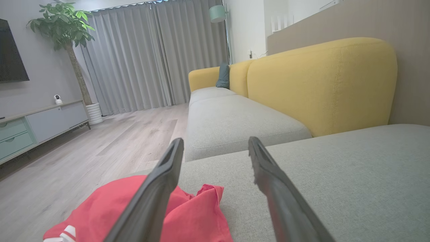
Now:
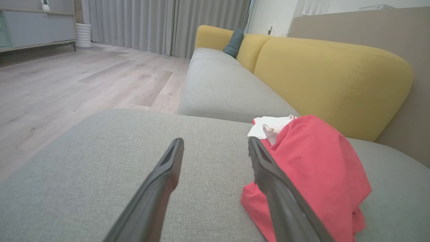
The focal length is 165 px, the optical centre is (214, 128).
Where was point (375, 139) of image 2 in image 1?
[387, 122]
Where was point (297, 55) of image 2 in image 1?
[278, 70]
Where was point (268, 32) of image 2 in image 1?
[250, 56]
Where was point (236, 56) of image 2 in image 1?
[228, 87]
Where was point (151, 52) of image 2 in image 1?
[154, 108]
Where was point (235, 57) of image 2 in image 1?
[228, 87]
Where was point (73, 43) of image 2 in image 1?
[87, 122]
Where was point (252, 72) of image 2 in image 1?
[247, 96]
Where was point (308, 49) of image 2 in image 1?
[285, 61]
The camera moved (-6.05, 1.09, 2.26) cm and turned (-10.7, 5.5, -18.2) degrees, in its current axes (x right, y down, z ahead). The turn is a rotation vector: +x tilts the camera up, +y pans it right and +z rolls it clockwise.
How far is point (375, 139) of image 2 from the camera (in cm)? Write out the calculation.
Same point in image 1: (387, 122)
Lens distortion: too large to triangulate
Depth by eye ≈ 72.5 cm
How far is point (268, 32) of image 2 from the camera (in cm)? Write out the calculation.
Same point in image 1: (250, 56)
Lens distortion: small
Corrected for the turn = (250, 56) rotated by (10.7, -5.5, 18.2) degrees = (264, 33)
Parallax in x = 264 - 268 = -4 px, too small to triangulate
Depth by eye ≈ 214.3 cm
